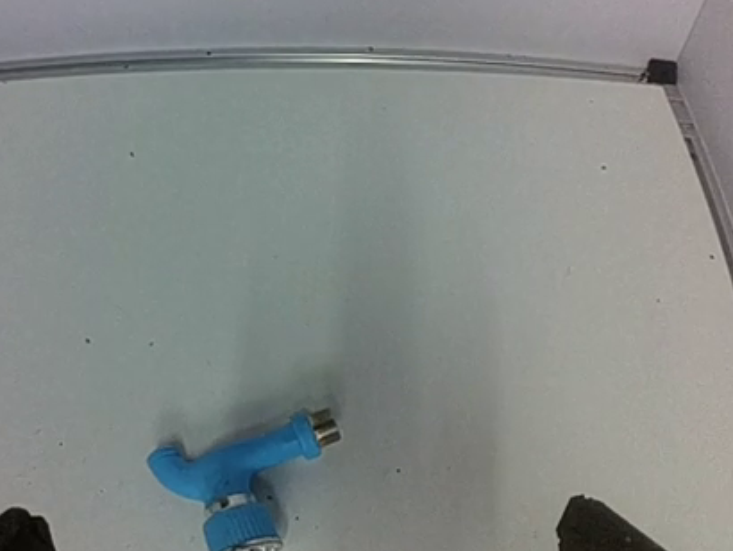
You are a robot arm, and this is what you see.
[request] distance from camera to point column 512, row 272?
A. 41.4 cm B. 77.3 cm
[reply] A. 41.4 cm
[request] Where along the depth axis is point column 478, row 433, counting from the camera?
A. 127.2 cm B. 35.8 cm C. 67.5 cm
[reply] B. 35.8 cm
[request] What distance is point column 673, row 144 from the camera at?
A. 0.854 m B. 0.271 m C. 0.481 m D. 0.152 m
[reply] C. 0.481 m
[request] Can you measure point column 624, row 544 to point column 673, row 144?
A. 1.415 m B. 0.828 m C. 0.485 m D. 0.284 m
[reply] C. 0.485 m
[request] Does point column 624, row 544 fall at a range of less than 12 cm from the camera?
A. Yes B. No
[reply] A. Yes
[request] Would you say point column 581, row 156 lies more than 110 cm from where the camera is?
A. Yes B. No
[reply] B. No
